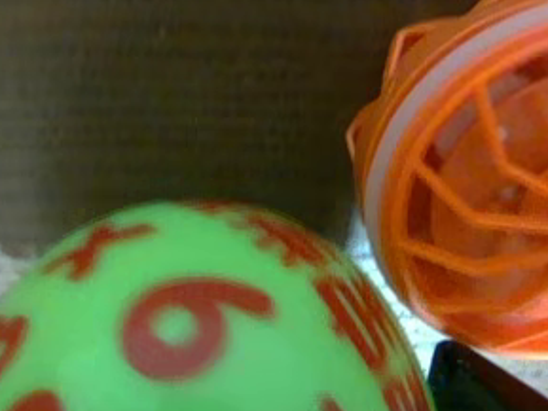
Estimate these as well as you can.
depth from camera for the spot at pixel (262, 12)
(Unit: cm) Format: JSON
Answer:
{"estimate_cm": 9.2}
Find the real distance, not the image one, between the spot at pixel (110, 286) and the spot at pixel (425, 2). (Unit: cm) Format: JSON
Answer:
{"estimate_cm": 6.3}
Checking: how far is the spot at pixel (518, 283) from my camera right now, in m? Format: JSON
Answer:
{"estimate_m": 0.085}
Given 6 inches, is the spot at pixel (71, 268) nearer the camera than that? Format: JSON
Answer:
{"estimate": true}
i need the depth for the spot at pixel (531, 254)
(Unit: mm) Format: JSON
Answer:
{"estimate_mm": 81}
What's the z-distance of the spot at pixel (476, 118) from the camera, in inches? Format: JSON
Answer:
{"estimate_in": 3.0}
